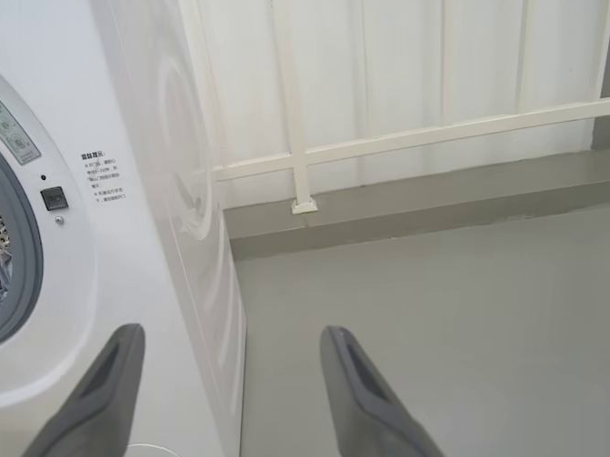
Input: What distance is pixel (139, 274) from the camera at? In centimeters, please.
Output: I'd estimate 40.5 centimeters.
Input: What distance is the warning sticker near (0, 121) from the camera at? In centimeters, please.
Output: I'd estimate 35.2 centimeters.
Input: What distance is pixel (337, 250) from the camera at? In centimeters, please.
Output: I'd estimate 115.2 centimeters.
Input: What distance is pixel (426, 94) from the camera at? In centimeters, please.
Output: I'd estimate 120.6 centimeters.
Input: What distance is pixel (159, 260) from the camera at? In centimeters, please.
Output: I'd estimate 40.2 centimeters.
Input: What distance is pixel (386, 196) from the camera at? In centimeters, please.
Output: I'd estimate 124.2 centimeters.
